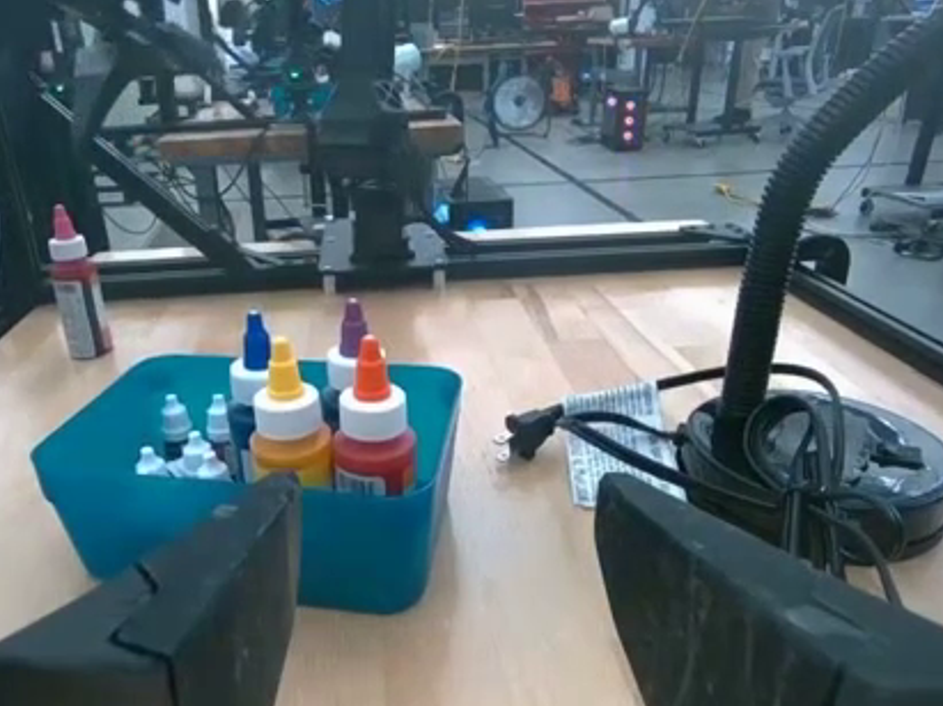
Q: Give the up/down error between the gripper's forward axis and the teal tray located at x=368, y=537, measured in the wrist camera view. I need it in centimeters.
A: Relative to where the jaws point in the wrist view, the teal tray located at x=368, y=537 is 9.9 cm down.
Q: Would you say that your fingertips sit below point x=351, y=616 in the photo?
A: No.
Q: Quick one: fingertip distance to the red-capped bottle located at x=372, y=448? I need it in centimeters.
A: The red-capped bottle located at x=372, y=448 sits 19.0 cm from the gripper's fingertips.
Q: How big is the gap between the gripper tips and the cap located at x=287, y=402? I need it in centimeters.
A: The cap located at x=287, y=402 is located 19.3 cm from the end effector's fingertips.
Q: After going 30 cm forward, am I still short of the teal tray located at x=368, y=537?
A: No
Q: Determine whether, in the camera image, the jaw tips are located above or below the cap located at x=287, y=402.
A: In the camera image, the jaw tips are below the cap located at x=287, y=402.
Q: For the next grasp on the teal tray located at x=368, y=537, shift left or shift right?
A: The side of the gripper that the teal tray located at x=368, y=537 is on is the left.
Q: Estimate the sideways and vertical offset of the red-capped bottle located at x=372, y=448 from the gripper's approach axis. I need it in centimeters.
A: The sideways and vertical offset from the gripper's axis to the red-capped bottle located at x=372, y=448 is 1.4 cm left and 6.5 cm down.
